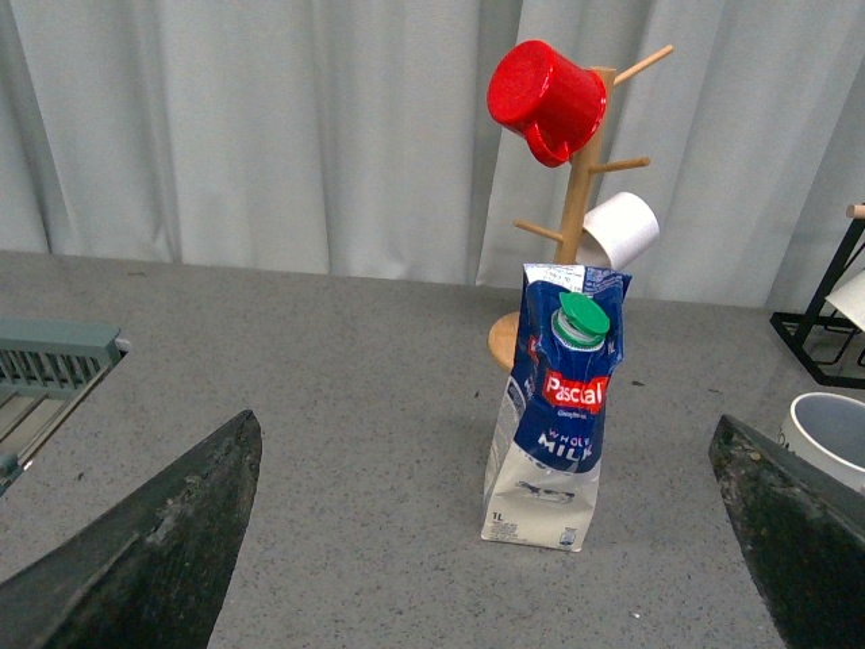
What width must the gripper clear to close on the red cup? Answer in meters. Answer: ~0.092m
How far is the black rack at (830, 330) from the red cup at (548, 100)? Answer in meters. Answer: ~0.521m
How far is the red cup from where the picture was taken? Answer in meters. Answer: ~0.400m
